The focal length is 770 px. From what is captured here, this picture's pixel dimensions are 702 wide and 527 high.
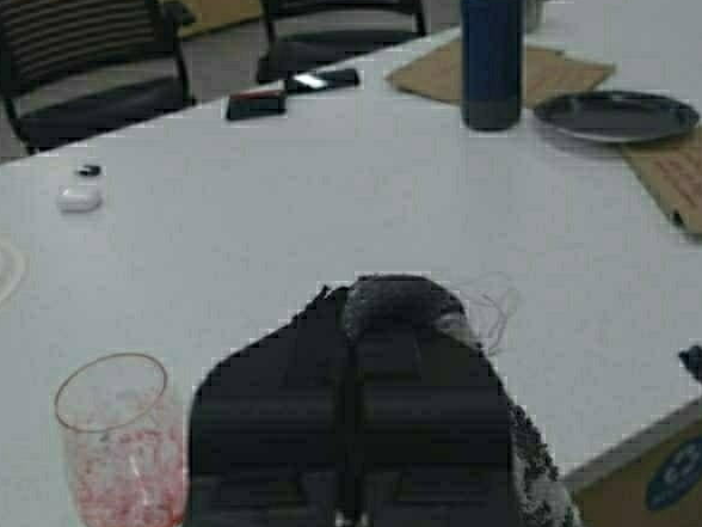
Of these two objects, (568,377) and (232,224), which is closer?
(568,377)

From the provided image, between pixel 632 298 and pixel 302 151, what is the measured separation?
0.524 metres

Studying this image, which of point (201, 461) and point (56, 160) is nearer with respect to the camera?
point (201, 461)

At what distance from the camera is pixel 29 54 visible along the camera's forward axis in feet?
6.560

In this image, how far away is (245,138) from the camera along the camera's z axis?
1152 mm

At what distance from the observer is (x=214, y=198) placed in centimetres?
101.5

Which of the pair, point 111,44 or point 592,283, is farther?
point 111,44

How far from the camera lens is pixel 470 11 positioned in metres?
0.988

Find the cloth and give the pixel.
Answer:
[393, 302]

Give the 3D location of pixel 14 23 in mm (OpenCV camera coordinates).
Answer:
(-843, -605, 1961)

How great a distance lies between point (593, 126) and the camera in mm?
1038

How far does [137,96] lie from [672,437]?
1.752m

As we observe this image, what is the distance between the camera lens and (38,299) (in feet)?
2.886

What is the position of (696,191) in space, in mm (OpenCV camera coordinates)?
(399, -83, 871)

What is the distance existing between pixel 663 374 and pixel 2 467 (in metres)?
0.579

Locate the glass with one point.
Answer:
(122,461)

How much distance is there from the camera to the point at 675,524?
0.792 m

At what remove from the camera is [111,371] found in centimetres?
44.5

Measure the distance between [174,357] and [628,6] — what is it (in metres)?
1.128
